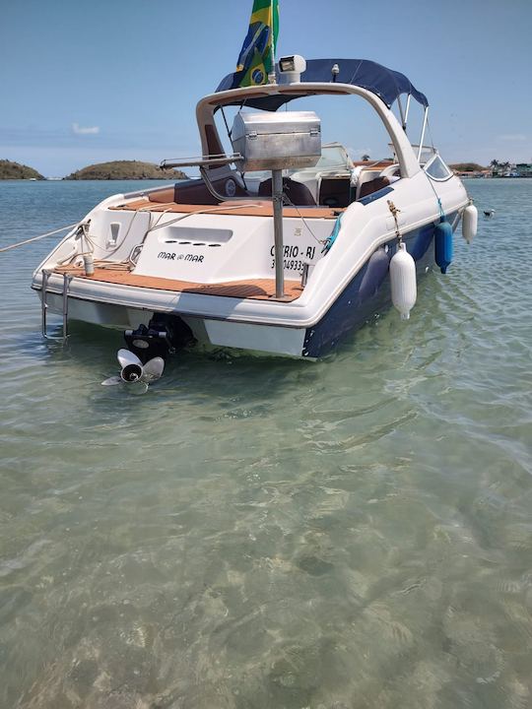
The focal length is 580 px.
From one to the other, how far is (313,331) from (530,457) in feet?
5.62

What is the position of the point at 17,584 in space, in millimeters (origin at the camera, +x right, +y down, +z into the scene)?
(-1098, 1016, 2545)

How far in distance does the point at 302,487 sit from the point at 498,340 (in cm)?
346

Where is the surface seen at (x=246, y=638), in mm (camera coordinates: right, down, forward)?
(-76, 1118, 2268)

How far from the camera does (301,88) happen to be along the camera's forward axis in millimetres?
5367

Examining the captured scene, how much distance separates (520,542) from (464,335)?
3.54 meters

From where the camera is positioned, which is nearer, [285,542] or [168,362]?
[285,542]

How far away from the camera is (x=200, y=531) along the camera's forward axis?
288 cm

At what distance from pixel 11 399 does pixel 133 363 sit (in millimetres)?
991

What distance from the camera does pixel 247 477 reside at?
11.0 ft

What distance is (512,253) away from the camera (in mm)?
11680

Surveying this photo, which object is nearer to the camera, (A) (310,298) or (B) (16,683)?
(B) (16,683)

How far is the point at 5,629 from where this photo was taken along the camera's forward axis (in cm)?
232

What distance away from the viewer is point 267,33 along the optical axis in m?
6.65

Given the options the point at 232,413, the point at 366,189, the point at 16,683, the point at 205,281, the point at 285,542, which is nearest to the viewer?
the point at 16,683

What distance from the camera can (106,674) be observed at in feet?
6.98

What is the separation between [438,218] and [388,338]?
238cm

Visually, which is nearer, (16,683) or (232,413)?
(16,683)

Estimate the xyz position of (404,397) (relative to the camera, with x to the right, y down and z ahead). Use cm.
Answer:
(106, 33, 442)

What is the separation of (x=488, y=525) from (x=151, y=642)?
1.73 meters

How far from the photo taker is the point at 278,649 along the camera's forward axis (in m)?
2.22

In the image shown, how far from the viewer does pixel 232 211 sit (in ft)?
19.1

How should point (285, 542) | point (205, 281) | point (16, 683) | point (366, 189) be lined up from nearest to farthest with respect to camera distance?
point (16, 683) < point (285, 542) < point (205, 281) < point (366, 189)
